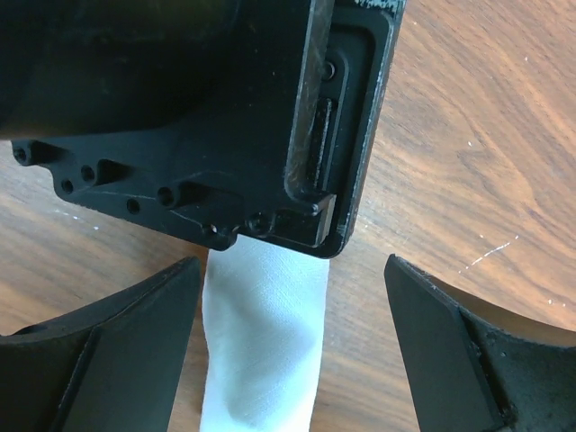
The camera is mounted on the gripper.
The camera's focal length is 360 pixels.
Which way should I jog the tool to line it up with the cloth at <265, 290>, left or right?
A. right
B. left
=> B.
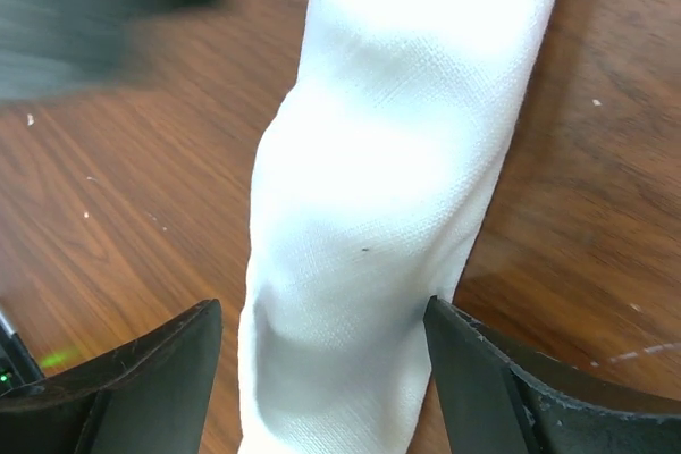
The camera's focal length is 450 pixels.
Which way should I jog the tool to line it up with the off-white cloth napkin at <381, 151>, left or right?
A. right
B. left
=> A.
